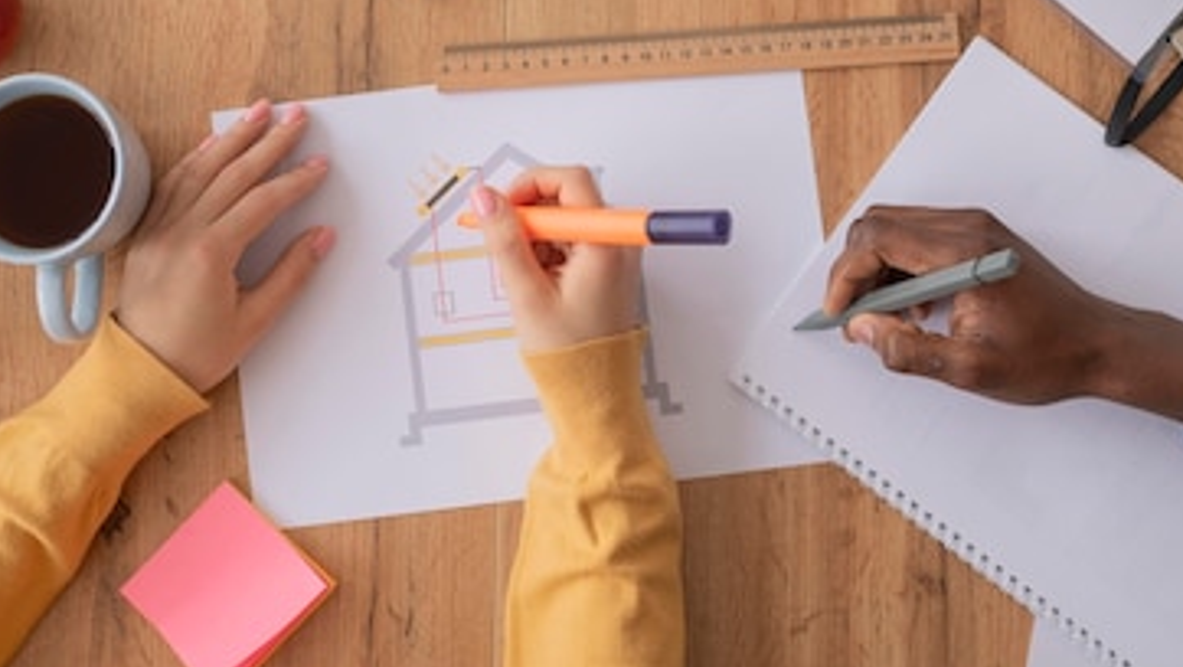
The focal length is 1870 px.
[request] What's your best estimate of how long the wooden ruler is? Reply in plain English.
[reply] End to end, the wooden ruler spans about 10.1 inches.
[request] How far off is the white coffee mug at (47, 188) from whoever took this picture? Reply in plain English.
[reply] The white coffee mug at (47, 188) is at a depth of 34.5 inches.
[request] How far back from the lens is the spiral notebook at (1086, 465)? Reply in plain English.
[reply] The spiral notebook at (1086, 465) has a depth from the camera of 34.6 inches.
